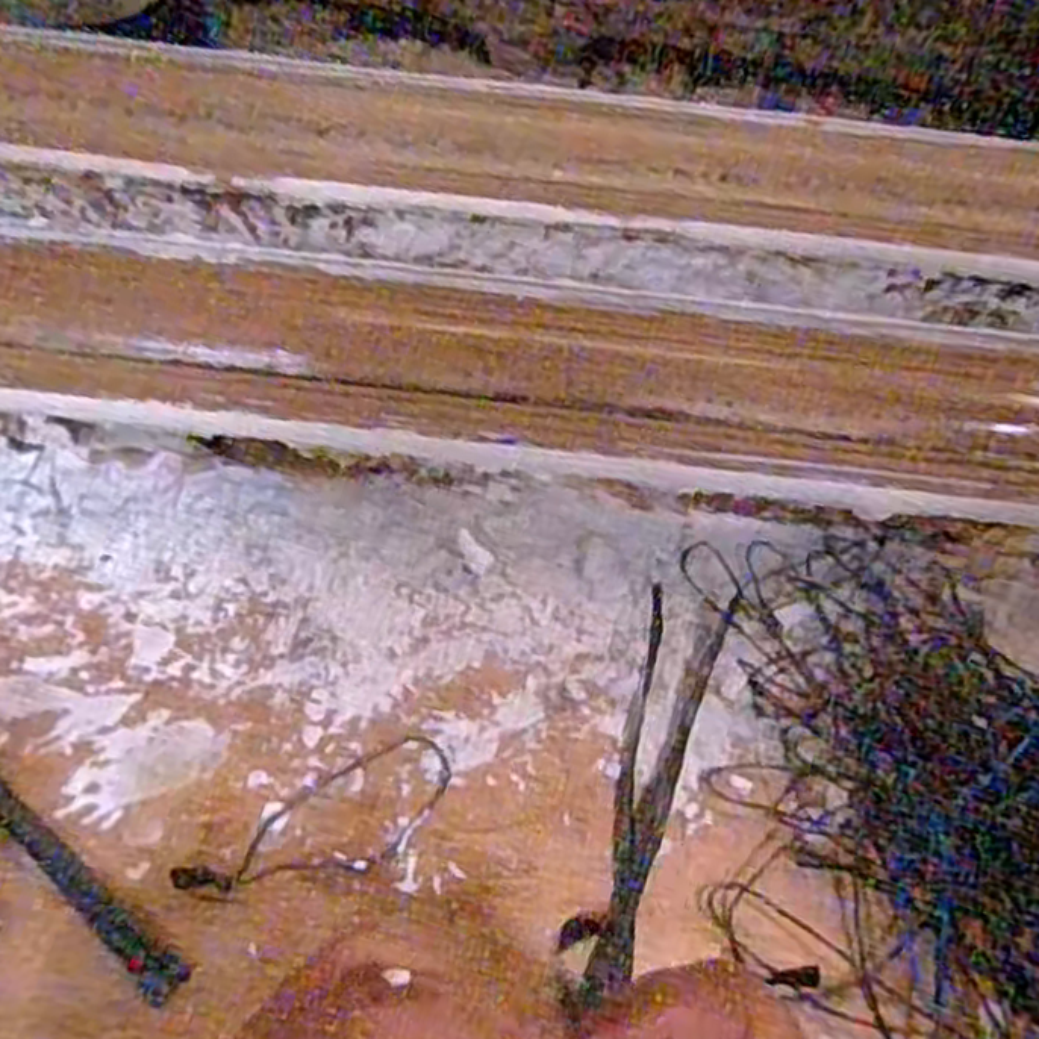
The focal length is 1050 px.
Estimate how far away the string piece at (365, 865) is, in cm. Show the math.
Edges: (180, 890), (446, 752)
True size ≈ 11.2 cm
Apparent size = sqrt((446 - 180)^2 + (890 - 752)^2) = 300 px
Depth = focal length * true size / apparent size = 1050 * 11.2 / 300 = 39.2 cm
